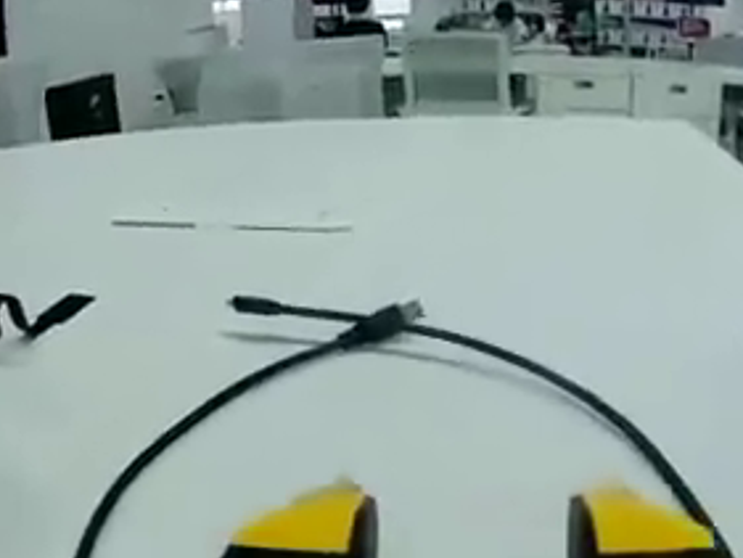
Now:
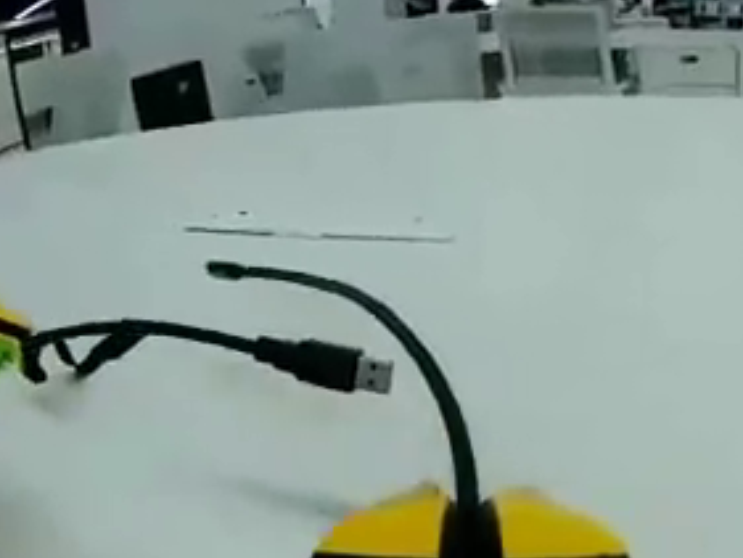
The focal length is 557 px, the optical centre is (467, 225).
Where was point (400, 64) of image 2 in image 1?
[306, 84]
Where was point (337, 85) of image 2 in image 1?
[247, 101]
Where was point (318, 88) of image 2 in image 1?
[226, 105]
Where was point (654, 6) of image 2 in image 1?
[556, 34]
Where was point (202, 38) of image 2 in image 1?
[115, 50]
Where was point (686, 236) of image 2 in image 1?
[552, 229]
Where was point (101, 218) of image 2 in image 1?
[31, 215]
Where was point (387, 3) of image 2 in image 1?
[296, 24]
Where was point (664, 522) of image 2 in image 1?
[519, 424]
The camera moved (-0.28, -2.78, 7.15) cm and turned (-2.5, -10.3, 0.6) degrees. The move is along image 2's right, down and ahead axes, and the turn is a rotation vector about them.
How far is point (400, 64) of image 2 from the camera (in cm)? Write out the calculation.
In image 1: (306, 84)
Lens distortion: too large to triangulate
Depth by eye ≈ 116.7 cm
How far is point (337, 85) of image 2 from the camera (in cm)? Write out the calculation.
In image 1: (247, 101)
Lens distortion: too large to triangulate
Depth by eye ≈ 118.9 cm
